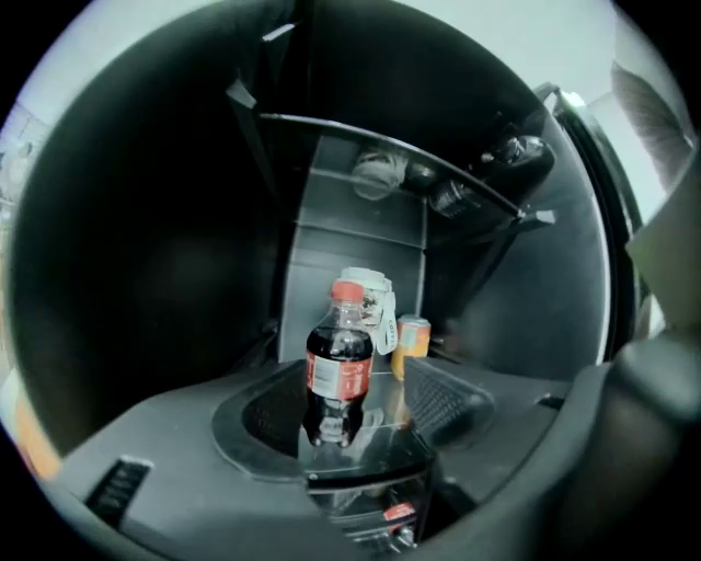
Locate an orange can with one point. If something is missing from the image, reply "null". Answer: column 413, row 343
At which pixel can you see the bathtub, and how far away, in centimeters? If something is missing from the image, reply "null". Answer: null
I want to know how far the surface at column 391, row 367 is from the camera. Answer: 29.7 cm.
